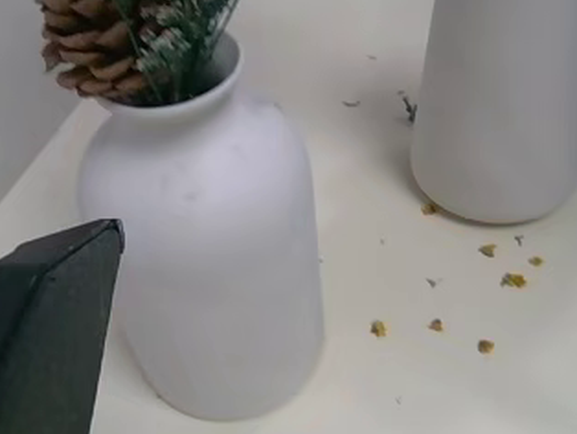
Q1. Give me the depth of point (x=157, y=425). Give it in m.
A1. about 0.283 m

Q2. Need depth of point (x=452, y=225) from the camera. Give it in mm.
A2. about 337 mm

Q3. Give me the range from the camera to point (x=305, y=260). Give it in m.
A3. about 0.247 m

